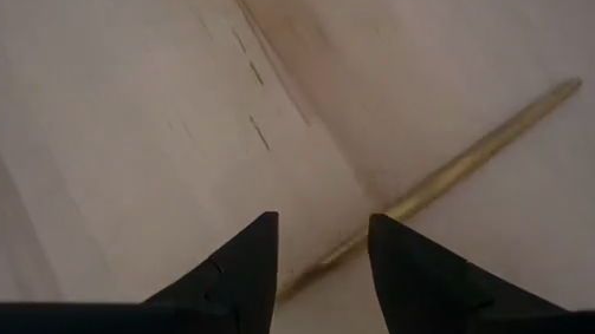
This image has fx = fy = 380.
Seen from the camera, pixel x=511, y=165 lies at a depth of 5 inches.
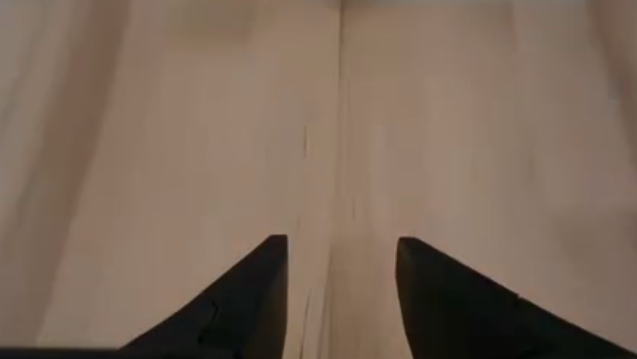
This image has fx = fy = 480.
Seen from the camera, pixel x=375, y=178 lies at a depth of 8 inches.
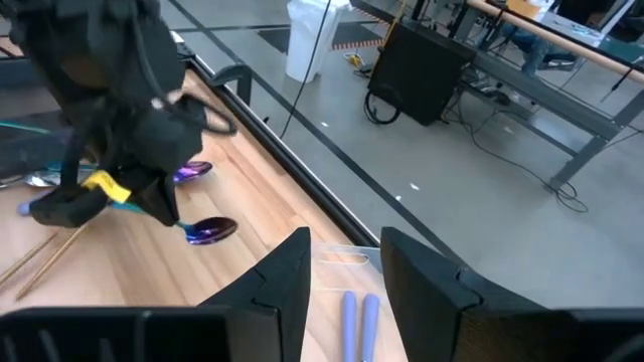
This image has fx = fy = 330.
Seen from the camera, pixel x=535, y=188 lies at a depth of 92 inches.
